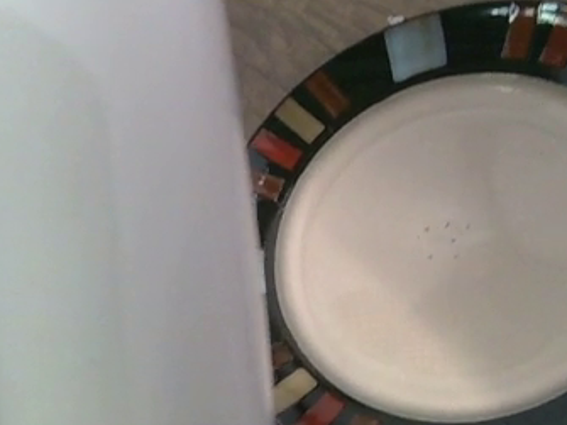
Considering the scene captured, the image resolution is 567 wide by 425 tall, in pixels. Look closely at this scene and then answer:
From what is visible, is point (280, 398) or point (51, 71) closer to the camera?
point (51, 71)

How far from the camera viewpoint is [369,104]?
340 mm

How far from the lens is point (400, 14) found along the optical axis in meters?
0.380

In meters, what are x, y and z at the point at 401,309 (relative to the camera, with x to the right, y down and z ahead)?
(0.049, 0.041, 0.290)

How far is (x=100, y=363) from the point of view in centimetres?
6.4

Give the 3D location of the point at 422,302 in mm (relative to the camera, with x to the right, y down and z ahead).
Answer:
(57, 38, 287)

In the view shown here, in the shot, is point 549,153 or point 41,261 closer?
point 41,261

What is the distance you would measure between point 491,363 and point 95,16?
9.13 inches

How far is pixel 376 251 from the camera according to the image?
309 mm

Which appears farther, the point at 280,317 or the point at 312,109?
the point at 312,109

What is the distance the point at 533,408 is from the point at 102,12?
0.227m

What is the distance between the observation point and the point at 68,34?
2.57 inches

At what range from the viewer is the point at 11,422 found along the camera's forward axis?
2.38 inches

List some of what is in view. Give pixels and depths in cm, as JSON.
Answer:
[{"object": "dark-rimmed plate", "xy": [478, 254], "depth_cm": 28.6}]

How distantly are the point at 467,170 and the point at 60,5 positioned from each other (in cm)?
26.3

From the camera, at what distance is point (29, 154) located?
6.4 centimetres

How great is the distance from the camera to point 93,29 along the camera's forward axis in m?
0.066
